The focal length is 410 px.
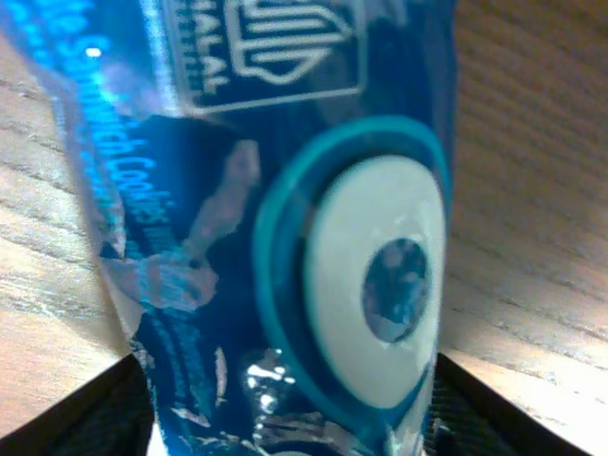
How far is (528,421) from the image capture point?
64mm

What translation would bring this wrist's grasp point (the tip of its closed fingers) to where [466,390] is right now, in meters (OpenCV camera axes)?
(0.034, -0.005, -0.021)

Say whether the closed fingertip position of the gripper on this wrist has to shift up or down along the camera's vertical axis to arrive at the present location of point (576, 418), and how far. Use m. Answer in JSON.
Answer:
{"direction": "down", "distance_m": 0.017}

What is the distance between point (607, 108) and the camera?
2.97 inches

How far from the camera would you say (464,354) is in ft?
0.33

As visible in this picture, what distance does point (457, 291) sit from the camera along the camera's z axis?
0.298ft

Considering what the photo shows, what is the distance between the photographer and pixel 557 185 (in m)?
0.08

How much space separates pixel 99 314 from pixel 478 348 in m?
0.09

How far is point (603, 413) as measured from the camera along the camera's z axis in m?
0.11

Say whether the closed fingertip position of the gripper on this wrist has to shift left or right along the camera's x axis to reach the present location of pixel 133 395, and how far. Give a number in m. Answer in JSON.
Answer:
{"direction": "left", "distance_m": 0.028}

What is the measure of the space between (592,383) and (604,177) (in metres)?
0.06

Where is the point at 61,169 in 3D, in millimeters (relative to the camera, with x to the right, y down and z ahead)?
(-43, -10, 71)

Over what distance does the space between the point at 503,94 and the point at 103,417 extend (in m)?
0.09

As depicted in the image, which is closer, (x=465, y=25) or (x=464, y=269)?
(x=465, y=25)

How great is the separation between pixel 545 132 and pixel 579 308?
1.76 inches

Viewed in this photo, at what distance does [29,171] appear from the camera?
0.231 ft

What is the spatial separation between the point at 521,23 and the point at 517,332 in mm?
66

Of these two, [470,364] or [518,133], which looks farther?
[470,364]

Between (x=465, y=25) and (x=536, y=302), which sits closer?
(x=465, y=25)

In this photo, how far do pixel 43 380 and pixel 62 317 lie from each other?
0.02 metres

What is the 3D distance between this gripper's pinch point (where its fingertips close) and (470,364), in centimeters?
4.6

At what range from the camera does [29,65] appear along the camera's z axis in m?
0.06

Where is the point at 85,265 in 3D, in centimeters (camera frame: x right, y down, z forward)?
(-4.4, 0.7, 8.0)

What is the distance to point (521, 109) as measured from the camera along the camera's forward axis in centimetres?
7.4

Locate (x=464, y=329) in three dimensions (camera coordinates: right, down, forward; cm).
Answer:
(3.7, 2.3, 9.6)
